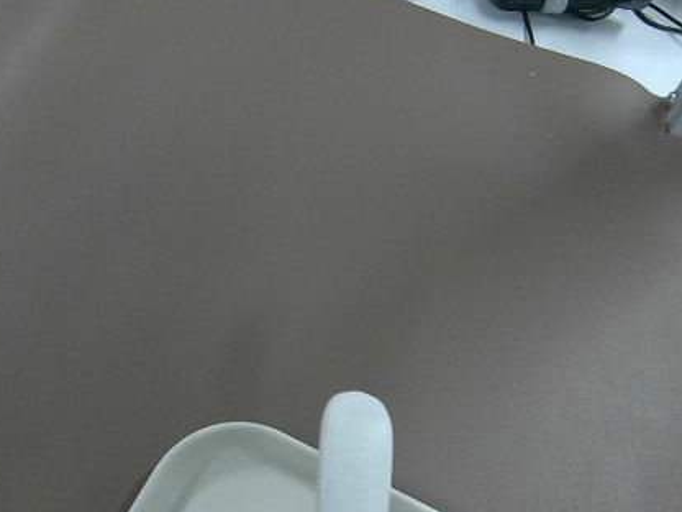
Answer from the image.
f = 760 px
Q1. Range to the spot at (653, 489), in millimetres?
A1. 310 millimetres.

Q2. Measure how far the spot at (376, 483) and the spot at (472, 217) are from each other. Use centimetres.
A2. 24.4 centimetres.

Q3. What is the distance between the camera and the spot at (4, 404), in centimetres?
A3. 28.7 centimetres.

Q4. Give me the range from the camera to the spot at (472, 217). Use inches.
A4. 14.9 inches.

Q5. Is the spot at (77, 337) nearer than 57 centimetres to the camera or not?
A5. Yes.

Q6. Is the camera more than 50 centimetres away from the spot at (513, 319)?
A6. No.

